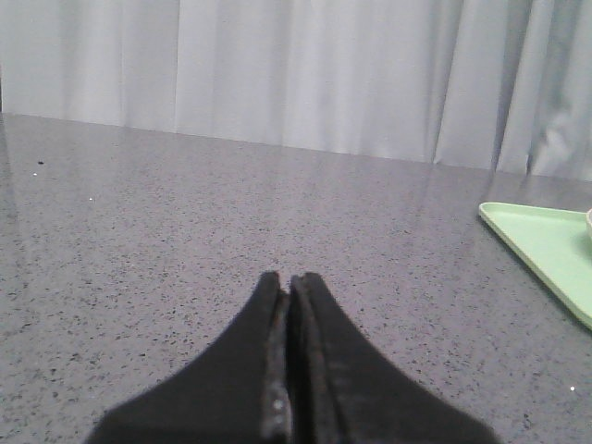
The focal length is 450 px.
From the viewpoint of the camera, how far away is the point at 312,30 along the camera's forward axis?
71.5 centimetres

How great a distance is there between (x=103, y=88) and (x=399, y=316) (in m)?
0.64

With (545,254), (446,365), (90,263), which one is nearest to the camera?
(446,365)

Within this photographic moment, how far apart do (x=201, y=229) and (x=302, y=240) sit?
0.09 metres

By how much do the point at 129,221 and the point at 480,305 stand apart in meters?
0.30

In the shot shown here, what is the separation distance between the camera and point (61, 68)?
29.18 inches

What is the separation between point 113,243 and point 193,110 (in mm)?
435

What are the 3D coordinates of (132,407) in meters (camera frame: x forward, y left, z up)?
(0.062, 0.022, -0.028)

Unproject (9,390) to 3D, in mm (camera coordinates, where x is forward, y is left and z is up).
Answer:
(213, 134, -88)

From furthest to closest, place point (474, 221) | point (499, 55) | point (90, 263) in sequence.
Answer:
point (499, 55)
point (474, 221)
point (90, 263)

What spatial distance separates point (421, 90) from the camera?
73.8 centimetres

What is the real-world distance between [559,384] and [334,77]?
22.51 inches

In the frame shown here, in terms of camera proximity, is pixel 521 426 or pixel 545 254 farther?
pixel 545 254

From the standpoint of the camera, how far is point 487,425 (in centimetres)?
22.2

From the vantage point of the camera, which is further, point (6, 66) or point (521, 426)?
point (6, 66)

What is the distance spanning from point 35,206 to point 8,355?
21.8 centimetres

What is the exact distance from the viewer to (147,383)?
227mm

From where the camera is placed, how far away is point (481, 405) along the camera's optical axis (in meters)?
0.24

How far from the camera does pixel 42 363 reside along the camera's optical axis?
23.2cm

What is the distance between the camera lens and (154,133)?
2.473 ft

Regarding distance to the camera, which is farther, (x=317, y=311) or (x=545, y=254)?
(x=545, y=254)

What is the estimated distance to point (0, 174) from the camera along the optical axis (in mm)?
487

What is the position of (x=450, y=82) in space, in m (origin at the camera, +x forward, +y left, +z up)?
(0.724, -0.245, 0.188)
